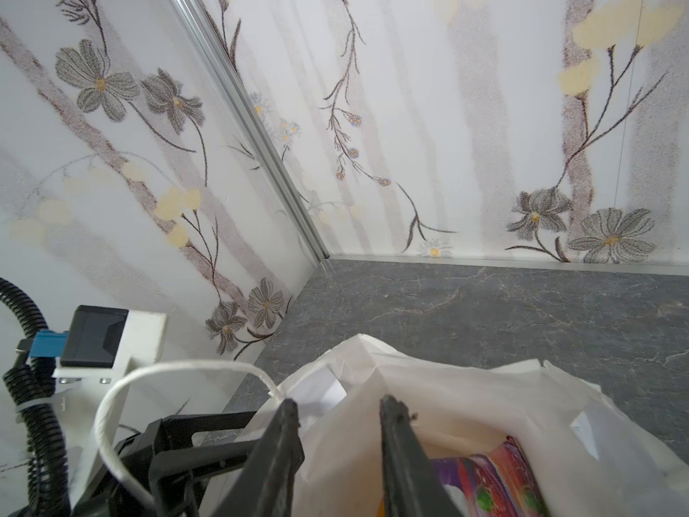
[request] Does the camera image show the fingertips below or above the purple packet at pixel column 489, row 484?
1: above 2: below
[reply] 1
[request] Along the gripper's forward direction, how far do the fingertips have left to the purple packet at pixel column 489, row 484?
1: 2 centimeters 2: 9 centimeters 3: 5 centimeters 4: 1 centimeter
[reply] 3
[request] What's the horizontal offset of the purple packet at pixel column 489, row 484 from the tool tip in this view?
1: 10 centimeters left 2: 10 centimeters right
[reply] 2
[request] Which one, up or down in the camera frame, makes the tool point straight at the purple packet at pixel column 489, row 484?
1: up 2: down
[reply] 2
